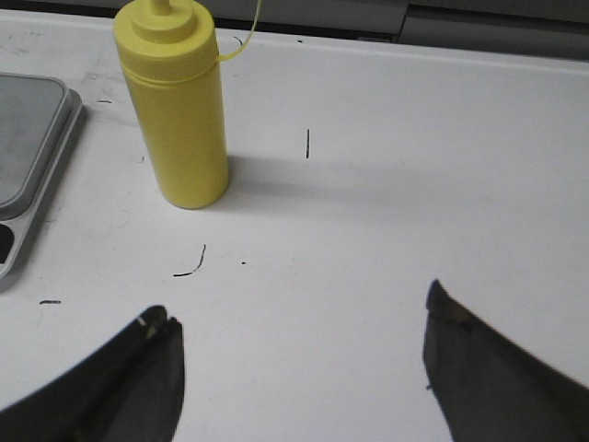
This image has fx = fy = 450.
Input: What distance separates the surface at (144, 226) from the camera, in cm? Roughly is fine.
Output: 39 cm
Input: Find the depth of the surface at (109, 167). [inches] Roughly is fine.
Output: 16 in
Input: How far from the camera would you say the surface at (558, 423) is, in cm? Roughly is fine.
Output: 6 cm
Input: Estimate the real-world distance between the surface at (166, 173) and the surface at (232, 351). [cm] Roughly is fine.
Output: 15 cm
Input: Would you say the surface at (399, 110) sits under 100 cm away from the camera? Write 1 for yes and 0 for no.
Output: 1
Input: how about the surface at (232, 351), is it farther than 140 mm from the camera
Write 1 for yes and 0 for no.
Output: 1
